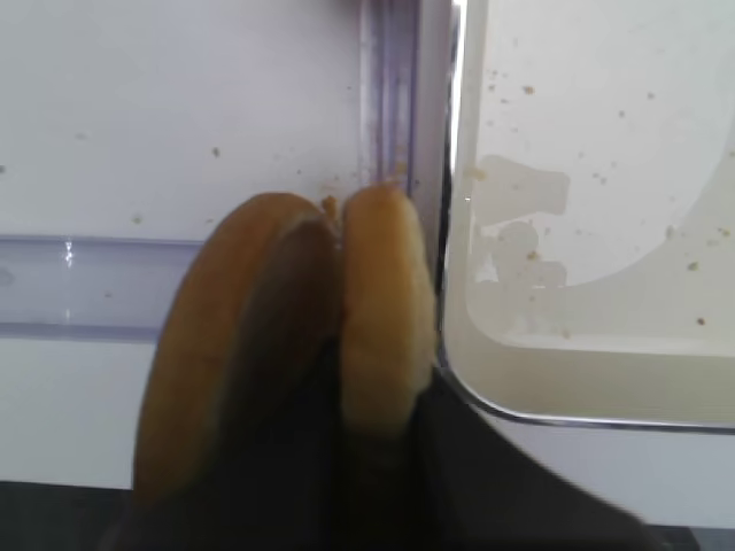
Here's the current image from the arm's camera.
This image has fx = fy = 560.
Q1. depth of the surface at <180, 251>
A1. 17.4 centimeters from the camera.

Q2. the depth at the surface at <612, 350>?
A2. Roughly 17.7 centimeters.

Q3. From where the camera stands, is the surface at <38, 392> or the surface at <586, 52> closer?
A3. The surface at <586, 52> sits closer.

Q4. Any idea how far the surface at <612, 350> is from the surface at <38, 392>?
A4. I'd say 19.2 centimeters.

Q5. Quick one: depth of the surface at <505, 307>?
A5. The surface at <505, 307> sits about 17.4 centimeters away.

